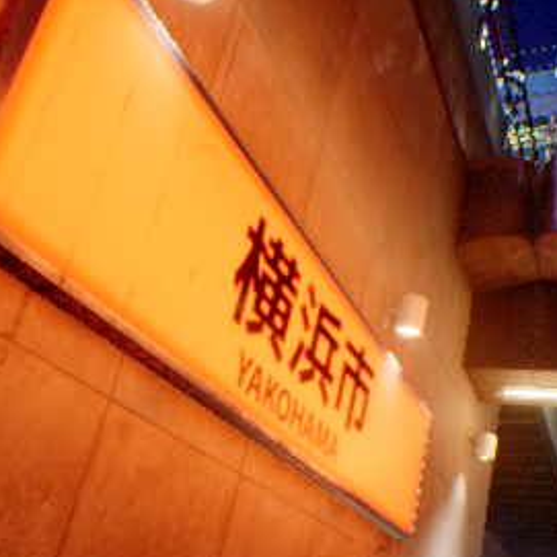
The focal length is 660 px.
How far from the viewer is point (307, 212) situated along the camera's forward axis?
583 cm

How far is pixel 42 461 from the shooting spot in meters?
3.14

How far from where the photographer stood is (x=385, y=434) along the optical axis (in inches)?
271

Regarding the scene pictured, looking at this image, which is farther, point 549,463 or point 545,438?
point 549,463

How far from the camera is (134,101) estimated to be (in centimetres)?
364

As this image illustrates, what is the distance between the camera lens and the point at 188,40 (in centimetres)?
443

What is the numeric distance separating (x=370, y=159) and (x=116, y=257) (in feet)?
14.1

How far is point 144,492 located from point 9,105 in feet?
7.25

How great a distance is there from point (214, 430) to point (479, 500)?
9000mm

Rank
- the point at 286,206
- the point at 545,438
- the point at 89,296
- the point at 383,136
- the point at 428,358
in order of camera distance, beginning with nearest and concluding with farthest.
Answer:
the point at 89,296, the point at 286,206, the point at 383,136, the point at 428,358, the point at 545,438

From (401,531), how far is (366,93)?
4.79m

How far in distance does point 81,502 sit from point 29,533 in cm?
35

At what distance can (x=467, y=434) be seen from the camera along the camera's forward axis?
1091 cm

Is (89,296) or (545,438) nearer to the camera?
(89,296)

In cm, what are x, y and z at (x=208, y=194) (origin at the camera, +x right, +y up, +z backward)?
(-44, 49, -420)

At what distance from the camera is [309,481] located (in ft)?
18.7

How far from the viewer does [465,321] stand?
10758mm

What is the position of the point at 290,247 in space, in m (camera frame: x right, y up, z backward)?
(0.09, 0.20, -5.13)

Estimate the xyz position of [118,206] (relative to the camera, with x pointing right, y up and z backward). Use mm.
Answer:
(-831, 346, -3476)

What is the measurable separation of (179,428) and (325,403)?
182 centimetres

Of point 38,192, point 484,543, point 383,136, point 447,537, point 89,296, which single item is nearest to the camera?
point 38,192

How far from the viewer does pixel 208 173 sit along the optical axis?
421 cm

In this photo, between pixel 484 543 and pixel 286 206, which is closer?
pixel 286 206
